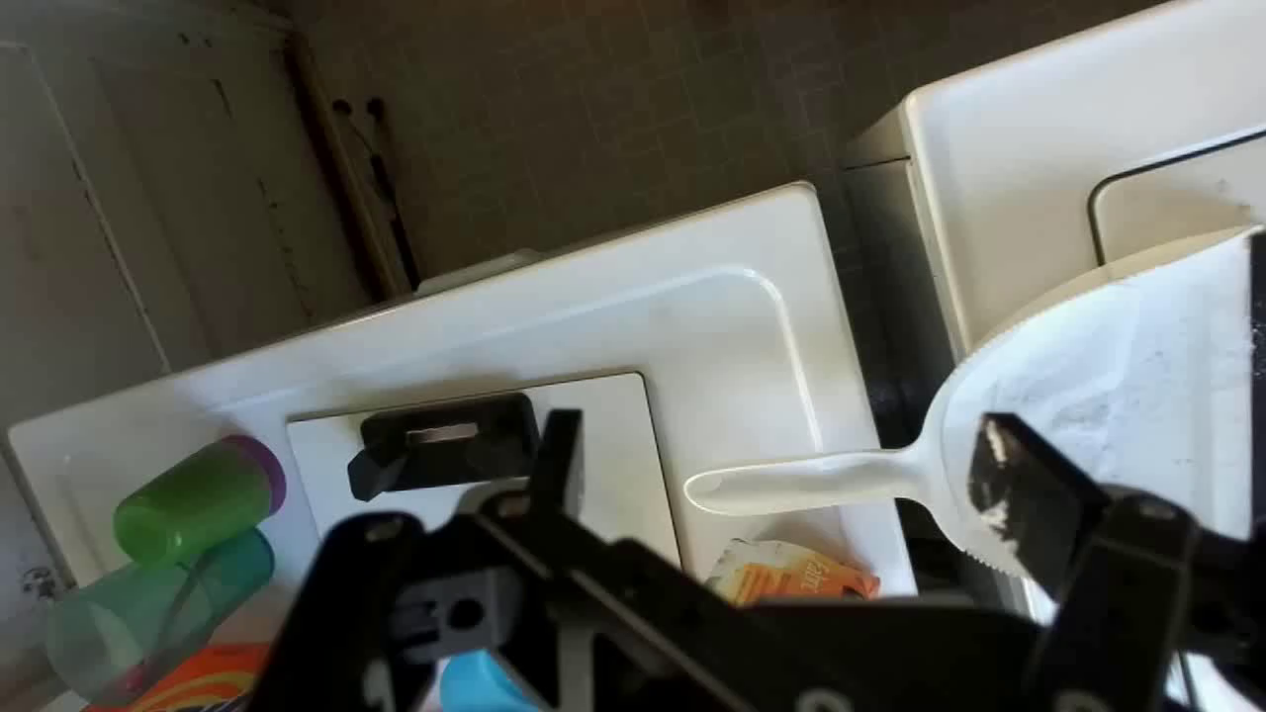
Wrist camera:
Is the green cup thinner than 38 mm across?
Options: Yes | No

No

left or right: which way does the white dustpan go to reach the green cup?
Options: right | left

left

